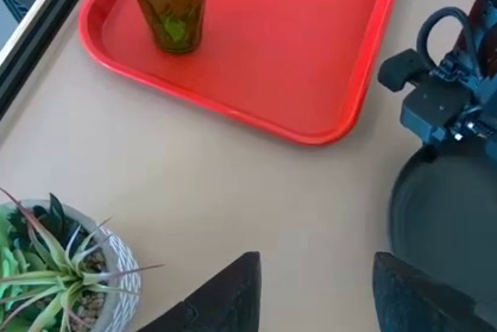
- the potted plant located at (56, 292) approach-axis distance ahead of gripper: 12 cm
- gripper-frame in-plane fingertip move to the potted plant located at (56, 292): left: 16 cm, down: 9 cm
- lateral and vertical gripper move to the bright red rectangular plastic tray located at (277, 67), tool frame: left: 2 cm, up: 5 cm
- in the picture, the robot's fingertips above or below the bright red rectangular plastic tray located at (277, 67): below
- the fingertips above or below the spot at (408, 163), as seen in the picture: below
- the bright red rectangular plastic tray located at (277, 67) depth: 50 cm
